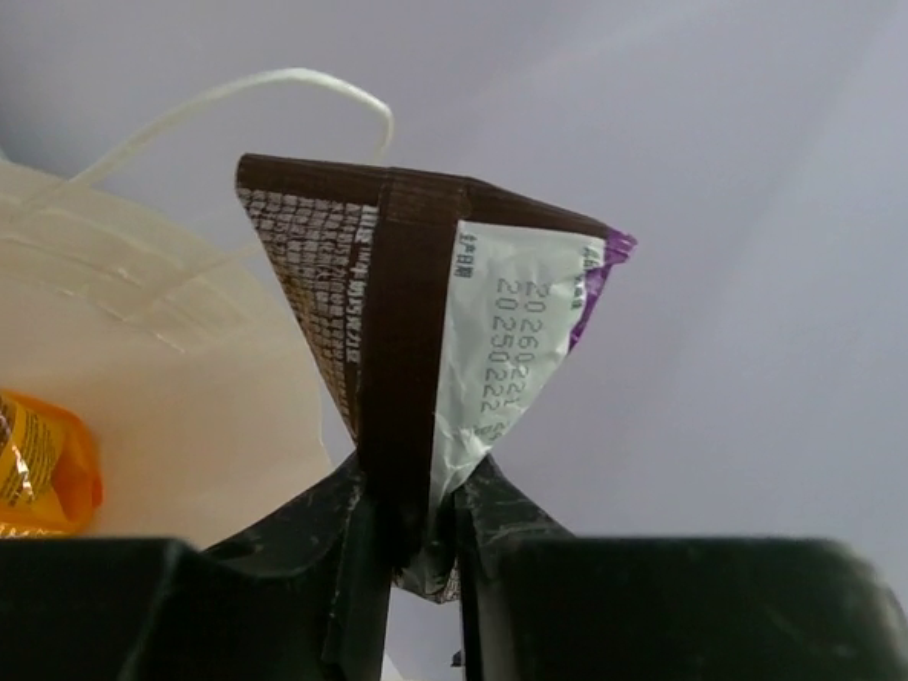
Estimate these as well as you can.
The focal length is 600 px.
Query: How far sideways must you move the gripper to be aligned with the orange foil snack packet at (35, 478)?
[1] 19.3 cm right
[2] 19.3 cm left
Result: [2]
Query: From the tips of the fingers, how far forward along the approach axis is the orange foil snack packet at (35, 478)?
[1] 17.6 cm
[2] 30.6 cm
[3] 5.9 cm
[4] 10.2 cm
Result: [3]
